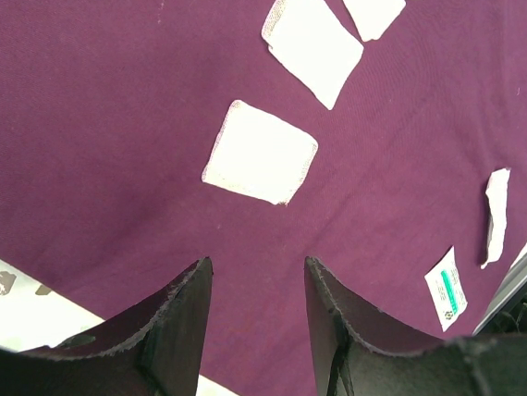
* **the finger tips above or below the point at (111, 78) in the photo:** Below.
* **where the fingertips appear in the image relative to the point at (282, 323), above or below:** Above.
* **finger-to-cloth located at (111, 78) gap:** 11.2 centimetres.
